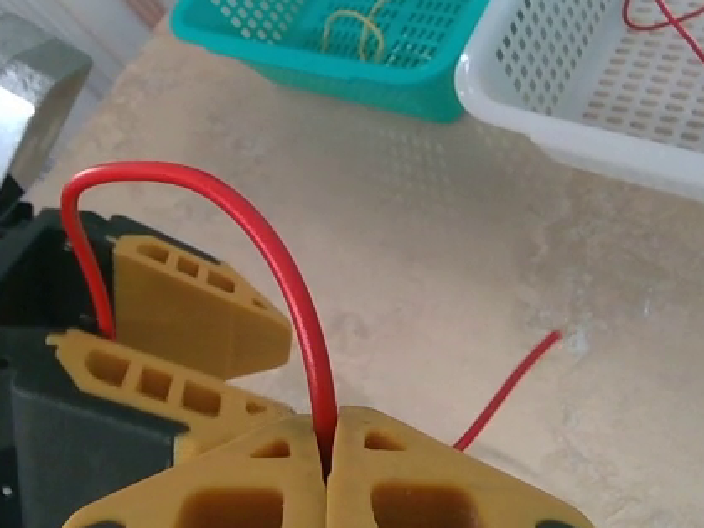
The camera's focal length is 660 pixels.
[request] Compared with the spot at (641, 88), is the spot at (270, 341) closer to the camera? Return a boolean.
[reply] True
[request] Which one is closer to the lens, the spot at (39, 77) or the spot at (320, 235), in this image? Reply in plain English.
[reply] Between the spot at (39, 77) and the spot at (320, 235), the one closer to the camera is the spot at (39, 77).
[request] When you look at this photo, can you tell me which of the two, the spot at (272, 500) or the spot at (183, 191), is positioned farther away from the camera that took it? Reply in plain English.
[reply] Comparing the spot at (183, 191) and the spot at (272, 500), the more distant object is the spot at (183, 191).
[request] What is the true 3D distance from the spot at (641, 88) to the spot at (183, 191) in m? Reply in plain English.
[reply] Straight-line distance, the spot at (641, 88) to the spot at (183, 191): 0.375 meters.
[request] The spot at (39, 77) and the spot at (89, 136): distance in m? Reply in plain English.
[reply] Measured in 3D, the distance from the spot at (39, 77) to the spot at (89, 136) is 0.579 meters.
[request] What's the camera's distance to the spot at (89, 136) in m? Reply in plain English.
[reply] The picture puts the spot at (89, 136) at a depth of 0.665 meters.
